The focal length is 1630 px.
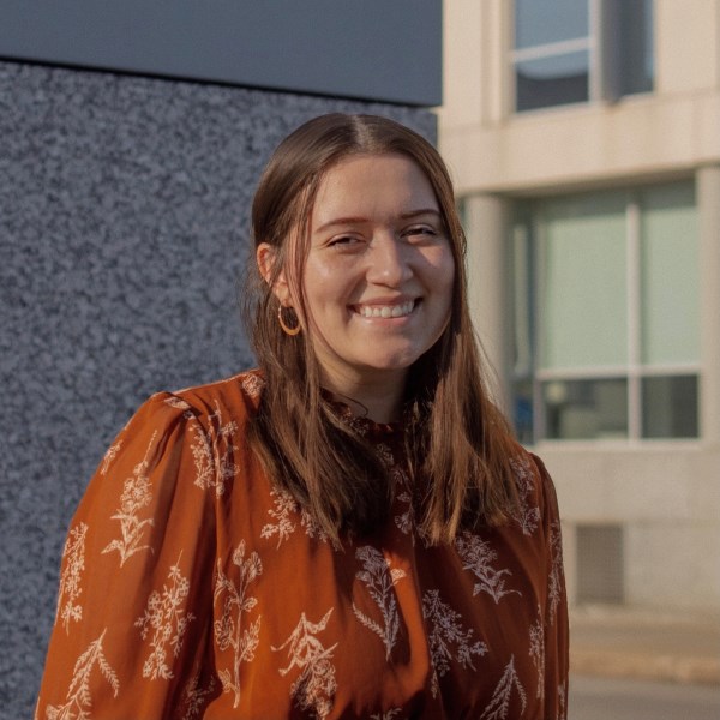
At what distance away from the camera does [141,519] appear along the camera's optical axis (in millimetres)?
2086

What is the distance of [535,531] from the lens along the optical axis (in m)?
2.47

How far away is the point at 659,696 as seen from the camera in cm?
1205

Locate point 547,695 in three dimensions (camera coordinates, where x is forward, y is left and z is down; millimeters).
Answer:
(2410, -278, 496)

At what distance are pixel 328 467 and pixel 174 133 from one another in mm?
979

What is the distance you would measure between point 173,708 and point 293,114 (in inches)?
55.2

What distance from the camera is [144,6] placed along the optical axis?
291 cm

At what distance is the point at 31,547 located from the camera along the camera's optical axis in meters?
2.78

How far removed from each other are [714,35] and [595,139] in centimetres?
162

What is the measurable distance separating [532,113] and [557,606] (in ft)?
51.7

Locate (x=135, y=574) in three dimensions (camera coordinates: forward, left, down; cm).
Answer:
(207, 29, 27)

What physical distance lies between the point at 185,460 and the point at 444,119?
16.4 m

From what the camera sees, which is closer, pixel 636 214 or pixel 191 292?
pixel 191 292

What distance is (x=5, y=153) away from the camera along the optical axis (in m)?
2.79

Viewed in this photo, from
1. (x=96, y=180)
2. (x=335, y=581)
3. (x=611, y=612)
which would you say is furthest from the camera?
(x=611, y=612)

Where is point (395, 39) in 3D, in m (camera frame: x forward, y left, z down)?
(3.19, -0.07, -0.63)

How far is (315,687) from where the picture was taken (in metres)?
2.08

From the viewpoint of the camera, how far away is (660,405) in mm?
17719

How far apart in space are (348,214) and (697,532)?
48.3 ft

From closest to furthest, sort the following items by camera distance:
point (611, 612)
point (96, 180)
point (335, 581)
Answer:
point (335, 581)
point (96, 180)
point (611, 612)

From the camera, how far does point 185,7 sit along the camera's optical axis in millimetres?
2955

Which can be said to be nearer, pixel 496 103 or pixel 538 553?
pixel 538 553

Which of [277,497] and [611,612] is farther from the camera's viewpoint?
[611,612]
